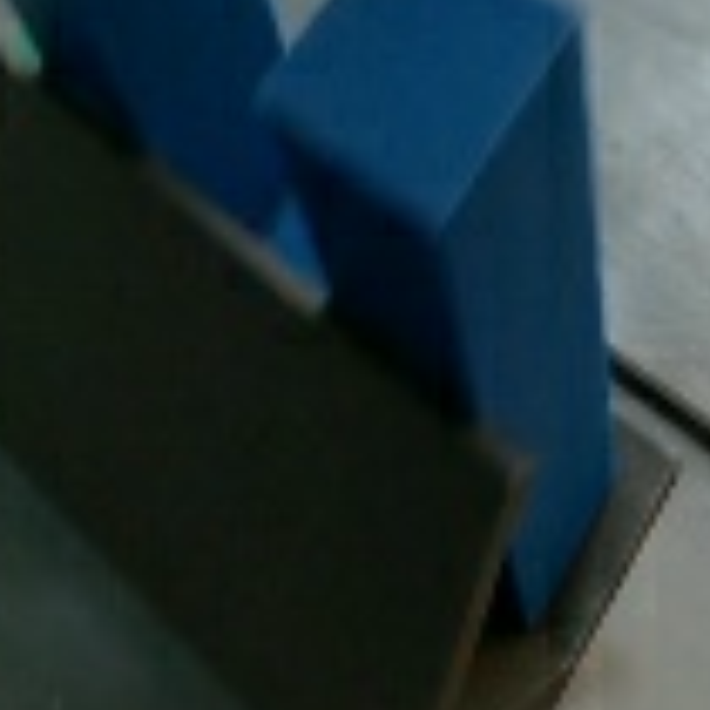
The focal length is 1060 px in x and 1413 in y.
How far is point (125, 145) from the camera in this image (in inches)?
7.18

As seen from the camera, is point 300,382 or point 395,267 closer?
point 395,267

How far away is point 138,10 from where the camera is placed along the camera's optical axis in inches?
6.72

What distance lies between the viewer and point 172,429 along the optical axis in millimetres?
176

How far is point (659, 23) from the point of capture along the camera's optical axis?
0.439 m

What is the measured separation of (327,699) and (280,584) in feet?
0.049

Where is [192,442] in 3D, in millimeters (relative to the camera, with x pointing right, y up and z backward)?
(-25, -10, -174)

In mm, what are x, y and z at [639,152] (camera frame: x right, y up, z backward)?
(114, 61, -413)

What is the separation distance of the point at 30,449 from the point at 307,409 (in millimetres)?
62

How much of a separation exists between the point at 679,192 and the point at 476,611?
0.284 metres

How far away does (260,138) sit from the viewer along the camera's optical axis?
0.665 feet

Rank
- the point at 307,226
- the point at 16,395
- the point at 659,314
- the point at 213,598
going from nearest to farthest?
the point at 307,226 < the point at 213,598 < the point at 16,395 < the point at 659,314

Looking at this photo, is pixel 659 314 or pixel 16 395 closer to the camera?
pixel 16 395

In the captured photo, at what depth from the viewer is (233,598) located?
0.559 ft

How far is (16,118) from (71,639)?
69 mm

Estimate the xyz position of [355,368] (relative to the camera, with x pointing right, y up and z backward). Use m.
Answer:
(0.000, -0.001, -0.154)

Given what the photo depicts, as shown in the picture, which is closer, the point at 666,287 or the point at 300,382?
the point at 300,382

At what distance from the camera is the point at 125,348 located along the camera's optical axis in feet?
0.594

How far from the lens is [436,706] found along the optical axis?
150mm

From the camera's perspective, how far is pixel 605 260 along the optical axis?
395 millimetres

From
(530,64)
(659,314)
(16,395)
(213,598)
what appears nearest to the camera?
(530,64)

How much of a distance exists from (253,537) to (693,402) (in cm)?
23.6

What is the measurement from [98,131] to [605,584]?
4.37 inches
